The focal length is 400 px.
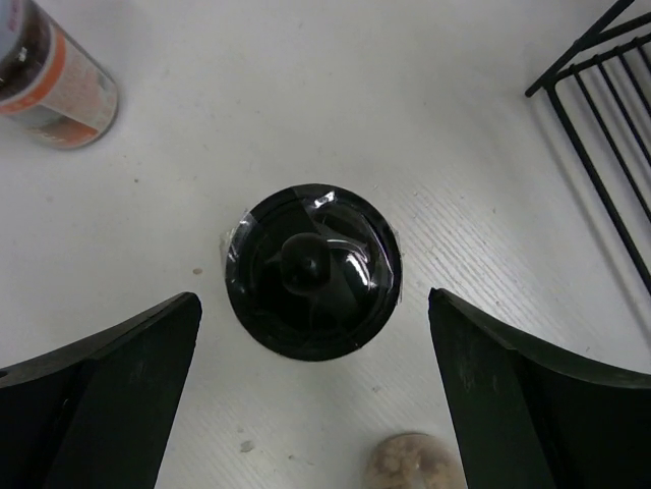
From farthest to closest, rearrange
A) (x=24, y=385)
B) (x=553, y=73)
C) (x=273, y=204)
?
(x=553, y=73)
(x=273, y=204)
(x=24, y=385)

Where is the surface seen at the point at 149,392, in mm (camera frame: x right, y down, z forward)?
(-48, 39, 107)

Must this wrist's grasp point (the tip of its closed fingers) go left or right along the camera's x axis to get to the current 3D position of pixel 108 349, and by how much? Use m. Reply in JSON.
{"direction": "left", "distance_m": 0.044}

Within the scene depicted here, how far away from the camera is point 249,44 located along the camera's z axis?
0.853 ft

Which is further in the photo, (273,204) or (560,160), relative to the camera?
(560,160)

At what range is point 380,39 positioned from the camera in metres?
0.260

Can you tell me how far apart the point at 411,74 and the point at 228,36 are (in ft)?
0.400

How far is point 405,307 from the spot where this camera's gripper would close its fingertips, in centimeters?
10.9

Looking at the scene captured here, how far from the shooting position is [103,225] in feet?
0.818

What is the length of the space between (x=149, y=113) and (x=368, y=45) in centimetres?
14.8

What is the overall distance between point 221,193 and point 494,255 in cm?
17.3

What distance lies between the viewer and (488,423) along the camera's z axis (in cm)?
9.5

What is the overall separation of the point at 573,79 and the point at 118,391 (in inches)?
11.77

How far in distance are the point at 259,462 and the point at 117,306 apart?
0.416 ft

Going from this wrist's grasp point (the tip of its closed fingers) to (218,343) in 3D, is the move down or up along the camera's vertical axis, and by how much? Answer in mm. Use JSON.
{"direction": "down", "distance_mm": 39}

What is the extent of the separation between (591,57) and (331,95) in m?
0.170

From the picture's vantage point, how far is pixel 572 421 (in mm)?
62

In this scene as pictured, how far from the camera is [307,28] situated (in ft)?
0.855

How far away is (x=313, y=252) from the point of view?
100mm

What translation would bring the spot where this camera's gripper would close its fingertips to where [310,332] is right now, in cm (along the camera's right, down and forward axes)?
(0.0, 0.9, -1.5)

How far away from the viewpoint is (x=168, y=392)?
120 mm

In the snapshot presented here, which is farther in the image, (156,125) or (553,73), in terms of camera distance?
(156,125)

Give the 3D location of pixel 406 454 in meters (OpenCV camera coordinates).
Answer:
(0.044, 0.117, 0.225)

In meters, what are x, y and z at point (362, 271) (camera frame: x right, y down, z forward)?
(0.012, 0.008, 0.133)

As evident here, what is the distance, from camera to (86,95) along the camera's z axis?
0.724 feet

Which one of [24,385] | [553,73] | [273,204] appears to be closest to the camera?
[24,385]

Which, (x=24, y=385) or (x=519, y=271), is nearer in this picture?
(x=24, y=385)
